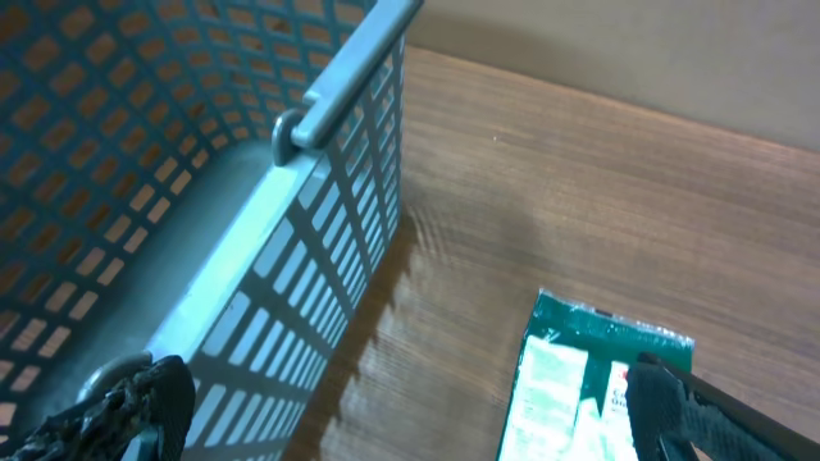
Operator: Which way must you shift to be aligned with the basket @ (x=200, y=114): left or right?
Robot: left
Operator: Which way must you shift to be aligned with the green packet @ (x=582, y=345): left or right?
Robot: right
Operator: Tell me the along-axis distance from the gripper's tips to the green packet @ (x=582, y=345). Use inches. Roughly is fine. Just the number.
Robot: 8
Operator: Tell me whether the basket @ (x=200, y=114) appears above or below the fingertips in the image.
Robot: above
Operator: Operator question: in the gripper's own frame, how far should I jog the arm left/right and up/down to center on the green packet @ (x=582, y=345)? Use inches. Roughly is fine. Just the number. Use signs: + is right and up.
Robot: (6, -7)
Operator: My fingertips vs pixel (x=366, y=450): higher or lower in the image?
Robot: higher
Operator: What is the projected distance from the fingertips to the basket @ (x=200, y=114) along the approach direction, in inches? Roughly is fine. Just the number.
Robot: 14
